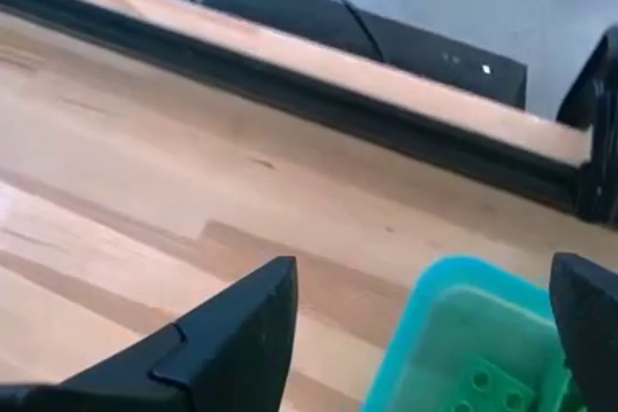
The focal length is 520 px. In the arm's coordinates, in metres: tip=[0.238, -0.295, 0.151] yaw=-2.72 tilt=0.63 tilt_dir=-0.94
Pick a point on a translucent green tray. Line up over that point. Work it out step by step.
Translucent green tray: at (454, 303)
Going straight down, the gripper lands at: (448, 302)
Offset right in the picture ≈ 0.003 m
Offset up in the picture ≈ -0.001 m
Picture right, in the arm's axes = (cos(yaw), sin(yaw)) = (cos(-2.72), sin(-2.72)) = (-0.912, -0.409)
Picture up, in the arm's axes = (-sin(yaw), cos(yaw)) = (0.409, -0.912)
Move = offset right * picture right + offset up * picture up = 0.003 * (-0.912, -0.409) + (-0.001) * (0.409, -0.912) = (-0.003, 0.000) m
Goal = tip + move = (0.238, -0.295) + (-0.003, 0.000) = (0.235, -0.295) m
Distance to move = sqrt((-0.003)^2 + 0.000^2) = 0.003 m
Lined up already (within 0.02 m)? 0.003 < 0.02, so yes
